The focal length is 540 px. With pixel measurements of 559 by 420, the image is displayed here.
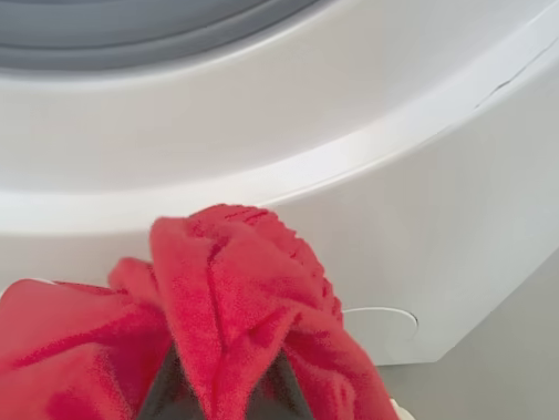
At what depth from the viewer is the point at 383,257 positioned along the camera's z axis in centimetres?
31.8

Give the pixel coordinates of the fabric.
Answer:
(220, 294)

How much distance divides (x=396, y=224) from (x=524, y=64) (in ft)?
0.331

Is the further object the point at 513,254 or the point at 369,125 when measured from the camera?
the point at 513,254

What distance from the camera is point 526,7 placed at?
21.5cm

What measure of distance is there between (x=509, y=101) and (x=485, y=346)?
1.169 ft

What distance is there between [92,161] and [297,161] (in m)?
0.095

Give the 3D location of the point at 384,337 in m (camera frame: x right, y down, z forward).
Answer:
(0.080, 0.099, 0.417)

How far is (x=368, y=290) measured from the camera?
13.69 inches

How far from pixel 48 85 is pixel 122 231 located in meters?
0.081

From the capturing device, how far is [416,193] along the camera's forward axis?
27.3cm

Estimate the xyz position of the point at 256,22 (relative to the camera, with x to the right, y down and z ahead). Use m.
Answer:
(-0.009, -0.070, 0.203)

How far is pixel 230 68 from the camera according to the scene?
21.7 centimetres

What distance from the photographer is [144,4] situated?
21.2cm

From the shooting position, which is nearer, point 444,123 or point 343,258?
point 444,123

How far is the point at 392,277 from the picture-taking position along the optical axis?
1.117 ft

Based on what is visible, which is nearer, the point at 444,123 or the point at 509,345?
the point at 444,123

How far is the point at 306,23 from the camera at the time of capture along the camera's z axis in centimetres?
20.7
